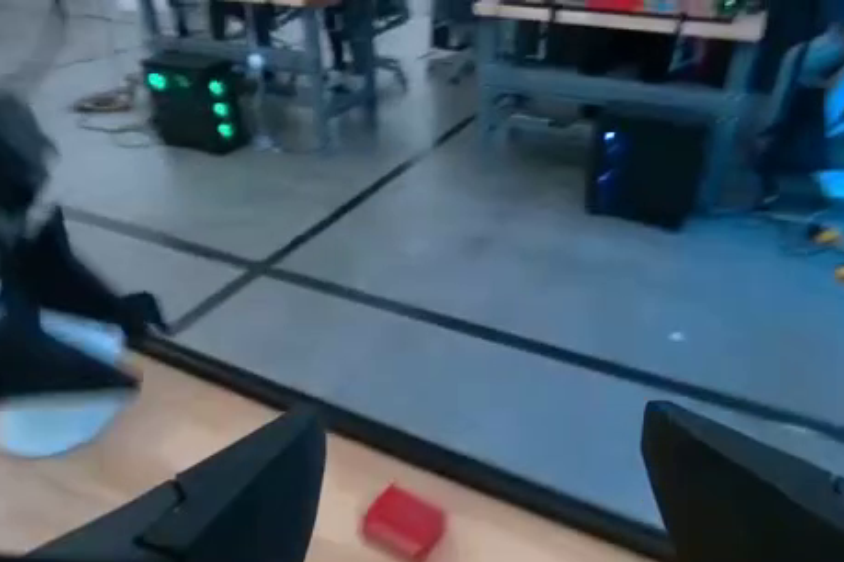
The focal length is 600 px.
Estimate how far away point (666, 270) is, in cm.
246.4
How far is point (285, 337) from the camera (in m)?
2.10
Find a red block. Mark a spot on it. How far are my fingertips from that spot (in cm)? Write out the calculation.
Where the fingertips would meet: pixel (493, 428), depth ≈ 10.9 cm
Red block: pixel (403, 526), depth ≈ 46.5 cm
Forward = object depth - fingertip depth = 46.5 - 10.9 = 35.6 cm
Right of the fingertips ≈ -3.5 cm
Down from the fingertips ≈ 13.7 cm
Distance = sqrt(forward^2 + right^2 + down^2) = sqrt(35.6^2 + (-3.5)^2 + 13.7^2) = 38.3 cm
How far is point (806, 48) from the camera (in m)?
2.70
